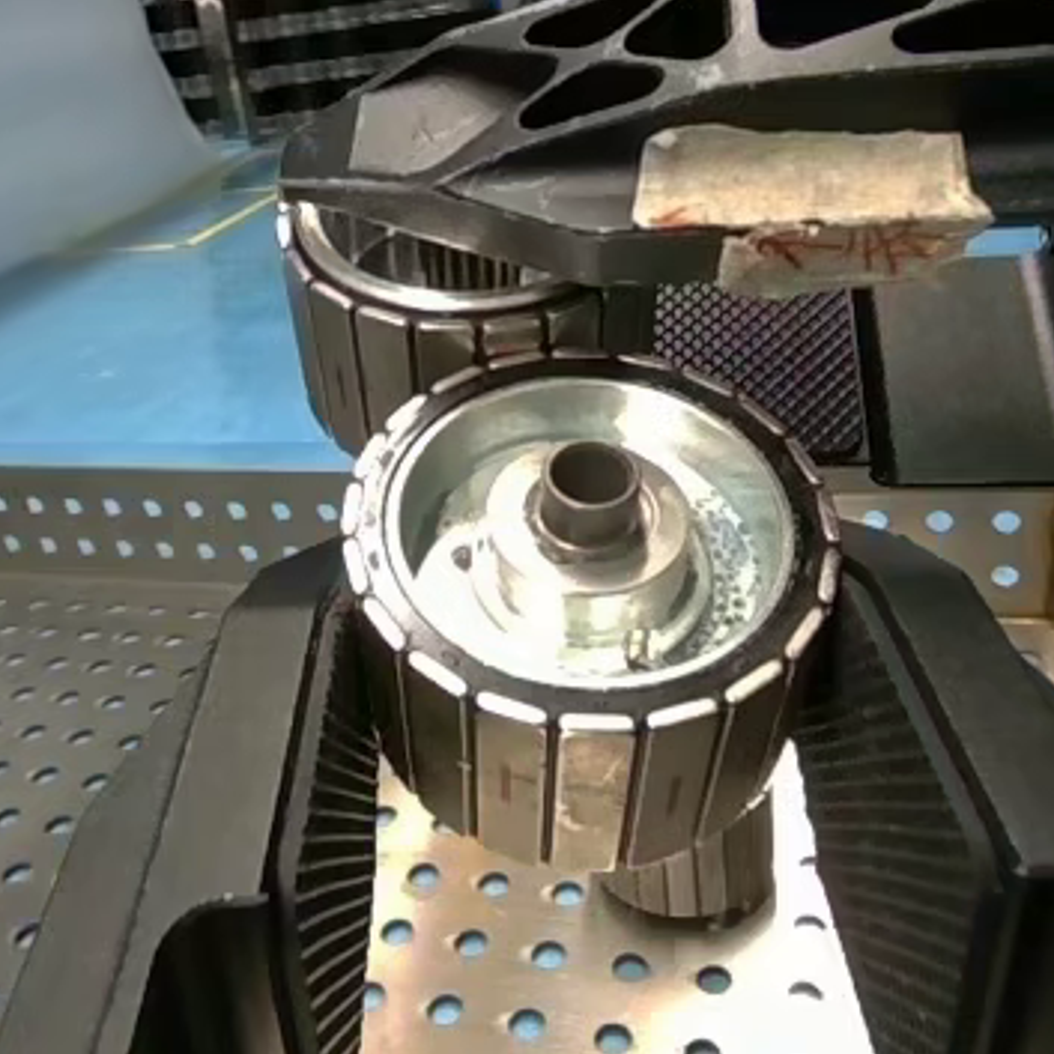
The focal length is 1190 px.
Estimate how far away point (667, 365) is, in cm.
9.1
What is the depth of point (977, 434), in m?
0.122
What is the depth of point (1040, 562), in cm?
28.6
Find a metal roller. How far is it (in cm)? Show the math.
Position in the image: (595, 541)
Opposite edges: (485, 843), (654, 362)
Span in the image = sqrt((654 - 485)^2 + (843 - 362)^2) = 510 px
Real span ≈ 3.8 cm
Depth = focal length * real span / span in the image = 1190 * 3.8 / 510 = 8.9 cm
